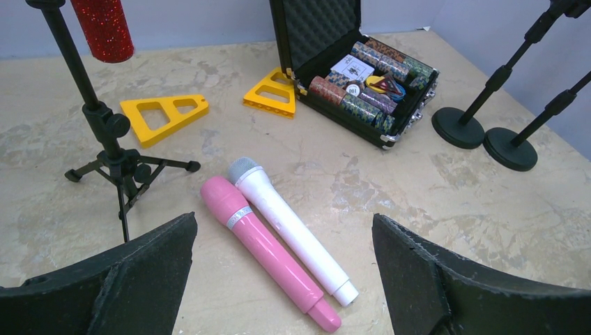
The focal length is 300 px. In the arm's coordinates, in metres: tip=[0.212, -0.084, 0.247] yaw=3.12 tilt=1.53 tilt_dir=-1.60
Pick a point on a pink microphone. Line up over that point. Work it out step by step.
Pink microphone: pixel (265, 244)
Going straight down, the gripper lands at: (252, 326)
Gap right in the image ≈ 0.004 m
Gap up in the image ≈ 0.081 m
Image right, in the arm's axes = (cos(yaw), sin(yaw)) = (cos(3.12), sin(3.12)) = (-1.000, 0.022)
Image up, in the arm's axes = (-sin(yaw), cos(yaw)) = (-0.022, -1.000)
Move = gap right × image right + gap up × image up = 0.004 × (-1.000, 0.022) + 0.081 × (-0.022, -1.000) = (-0.006, -0.081) m
Goal = tip + move = (0.212, -0.084) + (-0.006, -0.081) = (0.206, -0.165) m
Distance to move = √((-0.006)² + (-0.081)²) = 0.081 m
Lined up before moving (within 0.02 m)? 0.081 ≥ 0.02, so no
